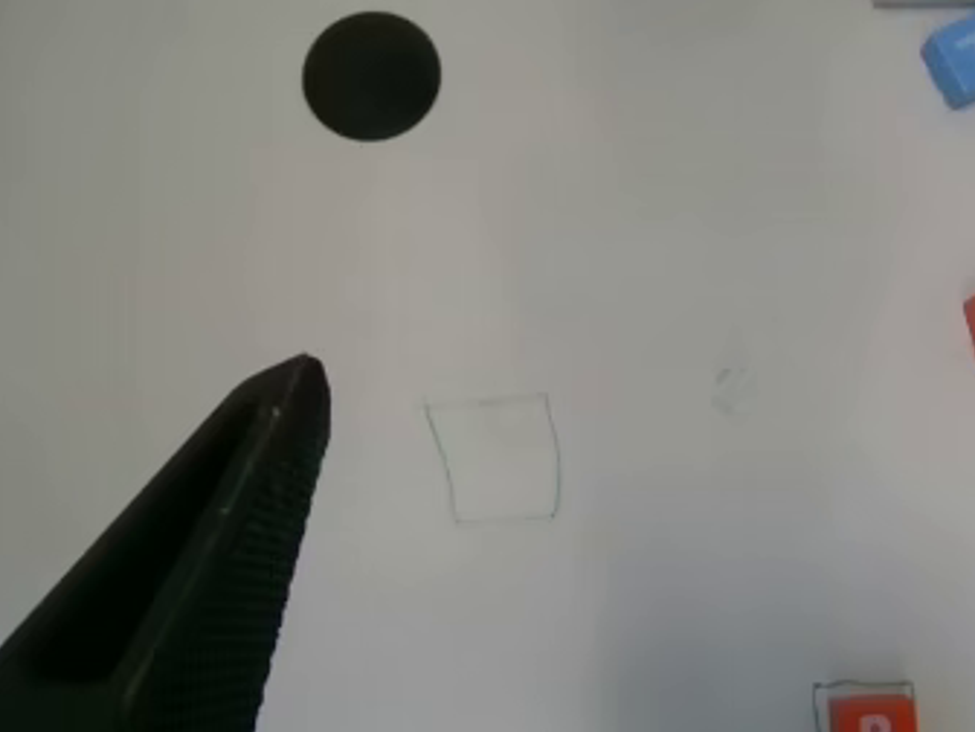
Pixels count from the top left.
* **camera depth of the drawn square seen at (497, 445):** 37.7 centimetres
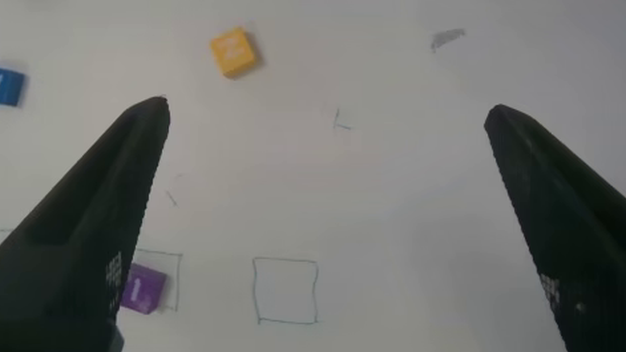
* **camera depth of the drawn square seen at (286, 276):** 33.3 centimetres
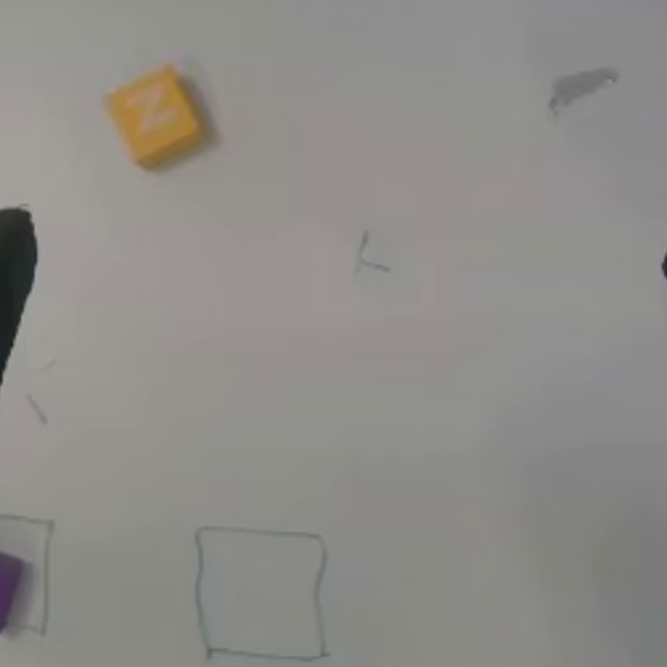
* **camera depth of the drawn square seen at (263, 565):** 33.2 centimetres
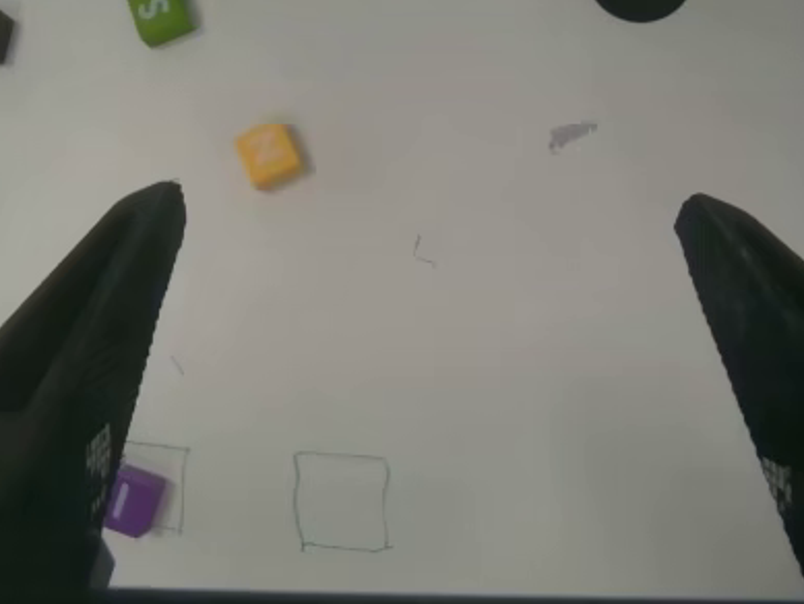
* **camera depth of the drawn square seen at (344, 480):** 35.3 centimetres
